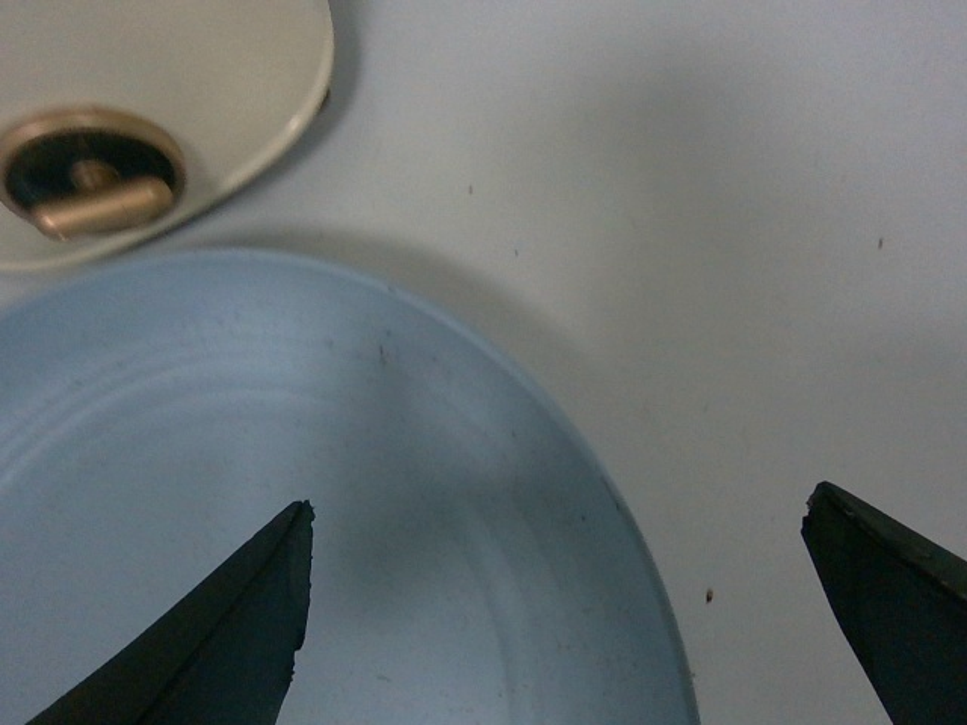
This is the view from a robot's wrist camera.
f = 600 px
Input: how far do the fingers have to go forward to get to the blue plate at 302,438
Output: 5.3 centimeters
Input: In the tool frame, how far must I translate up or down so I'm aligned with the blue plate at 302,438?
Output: down by 2.6 centimeters
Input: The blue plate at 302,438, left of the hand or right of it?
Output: left
